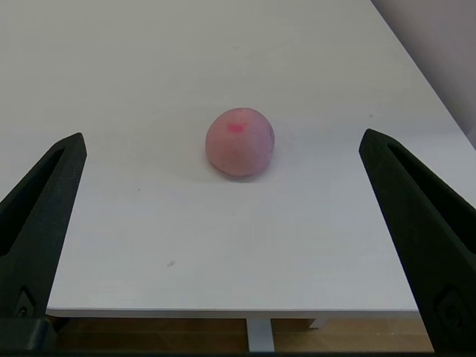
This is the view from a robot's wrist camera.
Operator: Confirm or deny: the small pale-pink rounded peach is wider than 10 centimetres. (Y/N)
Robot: N
